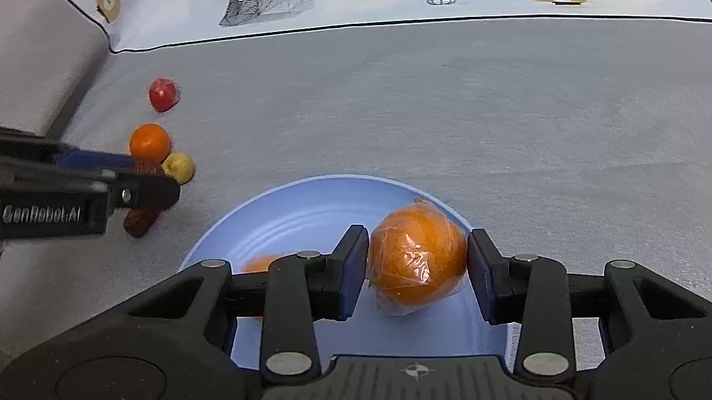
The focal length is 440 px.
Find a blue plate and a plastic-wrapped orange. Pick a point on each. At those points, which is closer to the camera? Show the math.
Blue plate: pixel (307, 213), depth ≈ 28.5 cm
Plastic-wrapped orange: pixel (417, 261), depth ≈ 13.5 cm
Depths: 13.5 < 28.5
Closer: plastic-wrapped orange
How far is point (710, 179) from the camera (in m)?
0.28
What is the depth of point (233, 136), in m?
0.36
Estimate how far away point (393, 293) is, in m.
0.14
